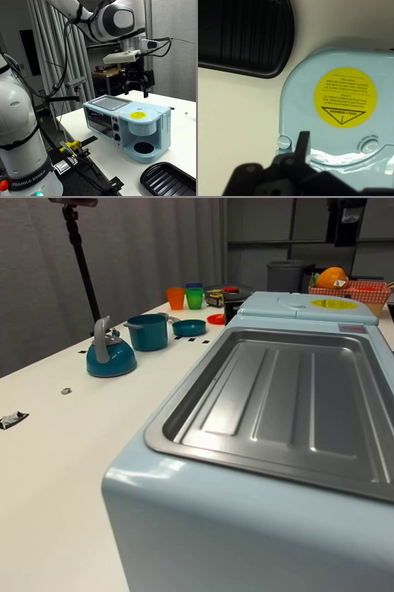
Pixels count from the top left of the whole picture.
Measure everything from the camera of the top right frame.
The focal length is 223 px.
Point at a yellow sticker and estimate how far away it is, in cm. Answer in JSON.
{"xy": [344, 97], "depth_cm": 23.2}
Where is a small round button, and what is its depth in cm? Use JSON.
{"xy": [370, 147], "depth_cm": 24.8}
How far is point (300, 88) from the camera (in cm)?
23.2
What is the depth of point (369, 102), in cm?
23.3
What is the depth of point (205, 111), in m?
0.463
